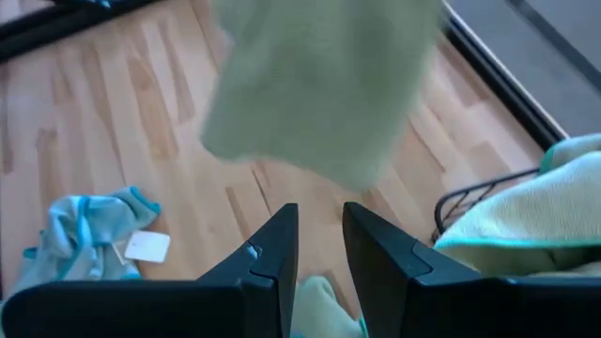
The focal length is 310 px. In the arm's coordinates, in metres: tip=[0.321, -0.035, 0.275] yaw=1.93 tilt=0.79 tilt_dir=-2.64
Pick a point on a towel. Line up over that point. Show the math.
Towel: at (527, 234)
Going straight down, the gripper lands at: (342, 279)
Error right in the picture: about 0.142 m
Error up in the picture: about 0.019 m
Picture right, in the arm's axes = (cos(yaw), sin(yaw)) = (cos(1.93), sin(1.93)) = (-0.352, 0.936)
Picture up, in the arm's axes = (-sin(yaw), cos(yaw)) = (-0.936, -0.352)
Move = error right * picture right + error up * picture up = 0.142 * (-0.352, 0.936) + 0.019 * (-0.936, -0.352) = (-0.068, 0.126) m
Target = tip + move = (0.321, -0.035) + (-0.068, 0.126) = (0.253, 0.091) m
Distance to move = sqrt((-0.068)^2 + 0.126^2) = 0.143 m
Already lined up (within 0.02 m)? 0.143 >= 0.02, so no
